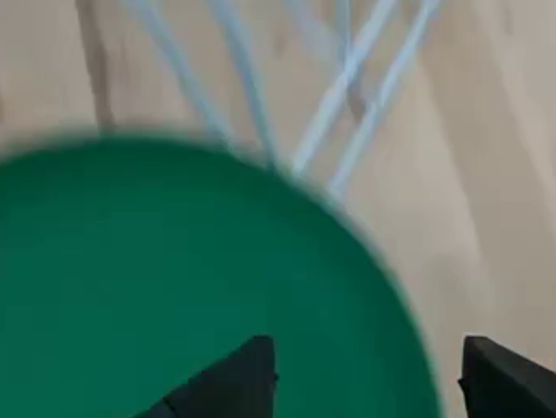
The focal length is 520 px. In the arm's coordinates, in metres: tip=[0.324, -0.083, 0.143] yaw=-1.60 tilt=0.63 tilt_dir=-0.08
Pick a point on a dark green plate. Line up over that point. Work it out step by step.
Dark green plate: pixel (82, 274)
Spot straight below the gripper: (334, 382)
Error right in the image ≈ -0.122 m
Error up in the image ≈ 0.049 m
Image right, in the arm's axes = (cos(yaw), sin(yaw)) = (cos(-1.60), sin(-1.60)) = (-0.029, -1.000)
Image up, in the arm's axes = (-sin(yaw), cos(yaw)) = (1.000, -0.029)
Move = error right × image right + error up × image up = -0.122 × (-0.029, -1.000) + 0.049 × (1.000, -0.029) = (0.053, 0.121) m
Goal = tip + move = (0.324, -0.083) + (0.053, 0.121) = (0.377, 0.038) m
Length of the move = √(0.053² + 0.121²) = 0.132 m
Lined up before moving (within 0.02 m)? 0.132 ≥ 0.02, so no
